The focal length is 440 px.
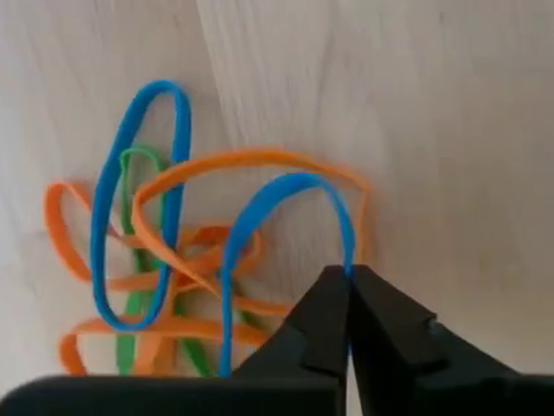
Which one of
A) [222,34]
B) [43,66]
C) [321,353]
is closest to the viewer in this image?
[321,353]

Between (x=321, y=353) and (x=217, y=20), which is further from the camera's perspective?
(x=217, y=20)

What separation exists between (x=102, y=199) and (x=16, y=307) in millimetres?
68

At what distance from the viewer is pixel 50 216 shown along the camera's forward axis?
0.518ft

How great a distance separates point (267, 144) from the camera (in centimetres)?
13.1

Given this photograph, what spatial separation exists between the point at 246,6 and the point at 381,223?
7.5 centimetres

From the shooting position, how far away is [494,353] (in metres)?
0.11

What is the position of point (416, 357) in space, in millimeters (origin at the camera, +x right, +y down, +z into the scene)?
(20, 22, 61)

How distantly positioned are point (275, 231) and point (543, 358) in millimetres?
81

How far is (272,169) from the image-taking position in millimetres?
131

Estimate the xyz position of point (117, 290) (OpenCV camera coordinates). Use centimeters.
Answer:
(-5.3, 2.8, 14.9)

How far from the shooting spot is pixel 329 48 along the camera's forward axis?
122 mm

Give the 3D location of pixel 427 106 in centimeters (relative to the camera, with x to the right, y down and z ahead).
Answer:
(4.0, -2.7, 11.4)

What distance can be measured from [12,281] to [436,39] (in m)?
0.17

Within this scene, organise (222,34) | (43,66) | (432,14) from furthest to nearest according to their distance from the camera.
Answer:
1. (43,66)
2. (222,34)
3. (432,14)

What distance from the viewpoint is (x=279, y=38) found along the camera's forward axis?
0.13 m

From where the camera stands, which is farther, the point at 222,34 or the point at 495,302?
the point at 222,34

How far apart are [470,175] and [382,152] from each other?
0.02 metres

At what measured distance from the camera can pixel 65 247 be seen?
0.16 meters

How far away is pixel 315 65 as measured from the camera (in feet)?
0.41

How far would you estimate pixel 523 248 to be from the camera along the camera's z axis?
0.353 feet

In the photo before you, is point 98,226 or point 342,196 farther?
point 98,226

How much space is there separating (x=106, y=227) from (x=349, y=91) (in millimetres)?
89
